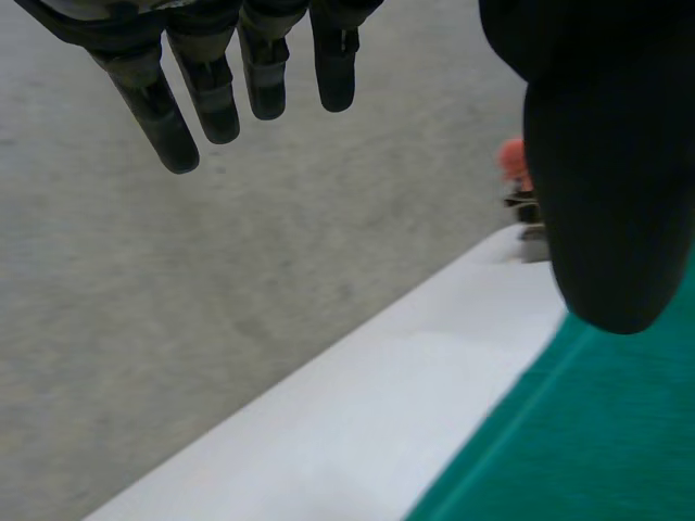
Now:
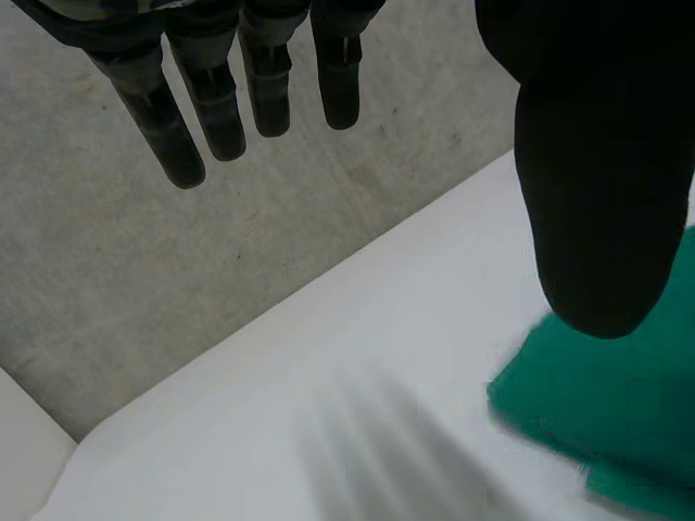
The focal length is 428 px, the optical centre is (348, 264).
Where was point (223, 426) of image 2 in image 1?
out of view
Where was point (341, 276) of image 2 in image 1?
[221, 441]
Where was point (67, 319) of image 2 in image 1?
out of view
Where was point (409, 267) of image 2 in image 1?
[291, 438]
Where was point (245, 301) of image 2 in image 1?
[106, 474]
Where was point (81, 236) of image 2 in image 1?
out of view
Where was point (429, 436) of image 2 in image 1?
out of view
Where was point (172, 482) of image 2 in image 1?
out of view
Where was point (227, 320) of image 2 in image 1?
[78, 502]
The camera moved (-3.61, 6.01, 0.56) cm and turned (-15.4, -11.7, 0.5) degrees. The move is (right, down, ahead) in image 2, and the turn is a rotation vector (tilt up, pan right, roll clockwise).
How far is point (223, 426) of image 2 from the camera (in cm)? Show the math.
In image 1: out of view, so can't triangulate
Depth by eye ≈ 43.7 cm
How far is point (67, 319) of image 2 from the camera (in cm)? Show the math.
In image 1: out of view, so can't triangulate
Depth by eye ≈ 61.8 cm
